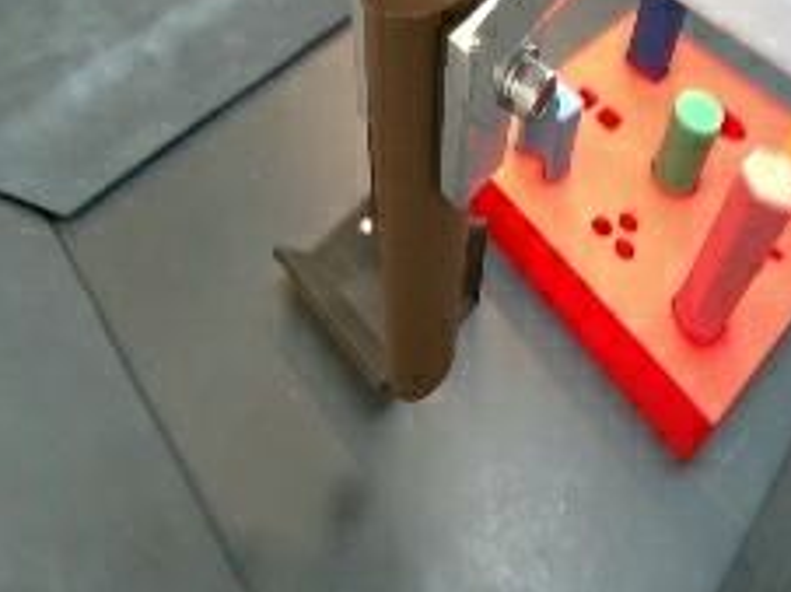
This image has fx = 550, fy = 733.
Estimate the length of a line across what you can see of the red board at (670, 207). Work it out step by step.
Physical size ~ 23.3 cm
Opposite edges: (575, 327), (762, 95)
Size in the image = sqrt((762 - 575)**2 + (327 - 95)**2) = 298 px
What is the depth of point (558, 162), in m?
0.410
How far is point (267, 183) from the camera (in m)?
0.495
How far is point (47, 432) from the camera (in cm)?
32.6
